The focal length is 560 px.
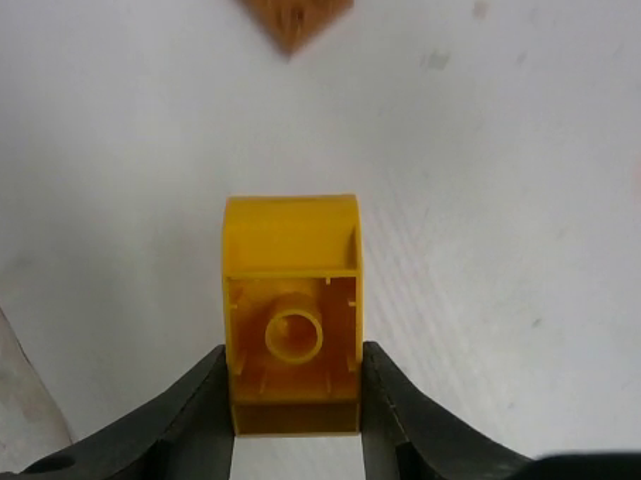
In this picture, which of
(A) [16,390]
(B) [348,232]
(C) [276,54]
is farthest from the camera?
(C) [276,54]

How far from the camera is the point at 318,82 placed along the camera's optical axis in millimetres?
212

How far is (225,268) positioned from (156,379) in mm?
92

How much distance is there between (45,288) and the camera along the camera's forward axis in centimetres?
19.2

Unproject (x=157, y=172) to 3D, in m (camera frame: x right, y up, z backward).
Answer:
(-0.058, 0.024, -0.200)

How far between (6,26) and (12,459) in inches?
5.87

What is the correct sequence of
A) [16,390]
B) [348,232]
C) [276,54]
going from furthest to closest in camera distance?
[276,54] > [16,390] > [348,232]

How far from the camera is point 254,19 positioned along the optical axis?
0.686 feet

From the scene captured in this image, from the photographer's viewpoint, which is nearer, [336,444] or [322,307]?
[322,307]

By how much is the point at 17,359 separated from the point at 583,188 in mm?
222

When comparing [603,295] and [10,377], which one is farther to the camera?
[603,295]

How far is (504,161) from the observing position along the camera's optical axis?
22.1cm

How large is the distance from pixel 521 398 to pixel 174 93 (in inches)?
6.90

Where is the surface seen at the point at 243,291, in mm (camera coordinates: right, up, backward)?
(-17, -12, -126)

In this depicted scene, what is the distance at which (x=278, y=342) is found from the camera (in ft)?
0.410

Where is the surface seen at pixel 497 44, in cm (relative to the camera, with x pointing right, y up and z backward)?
(6.9, 7.6, -22.4)

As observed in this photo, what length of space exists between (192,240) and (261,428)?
0.293 ft

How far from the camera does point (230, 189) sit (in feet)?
0.669

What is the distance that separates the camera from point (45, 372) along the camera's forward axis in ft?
0.623

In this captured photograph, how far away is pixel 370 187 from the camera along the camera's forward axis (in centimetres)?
21.2

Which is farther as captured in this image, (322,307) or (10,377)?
(10,377)

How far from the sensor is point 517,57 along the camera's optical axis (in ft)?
0.737

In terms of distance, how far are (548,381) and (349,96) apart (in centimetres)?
13.6
